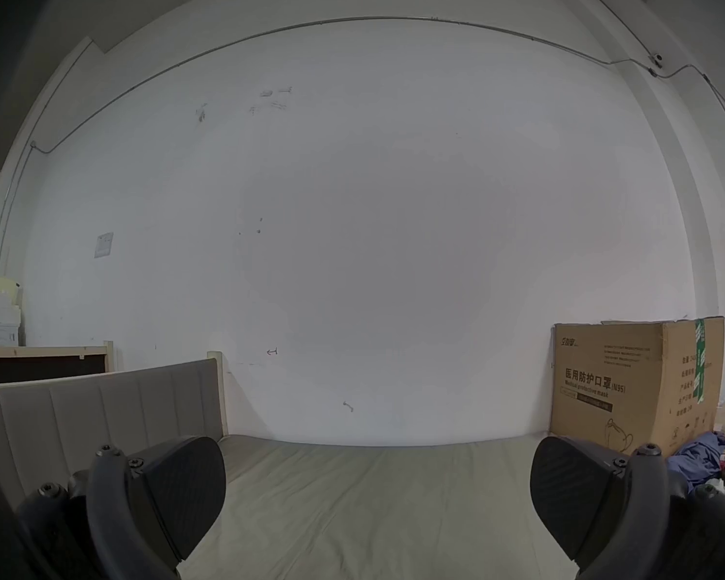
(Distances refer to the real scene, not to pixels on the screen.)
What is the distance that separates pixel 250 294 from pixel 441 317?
32.61 inches

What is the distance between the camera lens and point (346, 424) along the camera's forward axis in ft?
3.456

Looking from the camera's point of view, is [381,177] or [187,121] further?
[187,121]

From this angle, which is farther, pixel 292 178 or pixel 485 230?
pixel 292 178

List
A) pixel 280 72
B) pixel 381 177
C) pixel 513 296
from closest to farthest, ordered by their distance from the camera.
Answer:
pixel 513 296, pixel 381 177, pixel 280 72

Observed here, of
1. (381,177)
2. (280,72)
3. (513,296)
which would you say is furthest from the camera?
(280,72)

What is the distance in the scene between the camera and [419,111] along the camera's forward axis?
3.977 ft

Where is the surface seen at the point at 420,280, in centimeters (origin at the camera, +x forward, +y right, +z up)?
(110.5, 23.5, 4.0)

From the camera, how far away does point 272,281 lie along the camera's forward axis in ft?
3.812

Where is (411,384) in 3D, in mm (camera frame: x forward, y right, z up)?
(1054, 194, -380)

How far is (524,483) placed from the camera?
59.6 cm

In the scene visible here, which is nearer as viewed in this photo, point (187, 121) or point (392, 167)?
point (392, 167)

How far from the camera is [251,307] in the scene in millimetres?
1156

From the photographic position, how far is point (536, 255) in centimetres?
106.8

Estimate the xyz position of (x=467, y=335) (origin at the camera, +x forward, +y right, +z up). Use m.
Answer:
(1.058, 0.427, -0.186)

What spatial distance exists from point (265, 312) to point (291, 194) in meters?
0.549

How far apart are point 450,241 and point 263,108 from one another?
1281mm

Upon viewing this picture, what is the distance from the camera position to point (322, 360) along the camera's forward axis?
1.099m

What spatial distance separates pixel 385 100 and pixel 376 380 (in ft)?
4.543

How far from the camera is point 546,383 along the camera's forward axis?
995 millimetres

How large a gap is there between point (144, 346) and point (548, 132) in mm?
2494

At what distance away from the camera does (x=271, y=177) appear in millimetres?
1233

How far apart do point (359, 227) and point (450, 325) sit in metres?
0.558
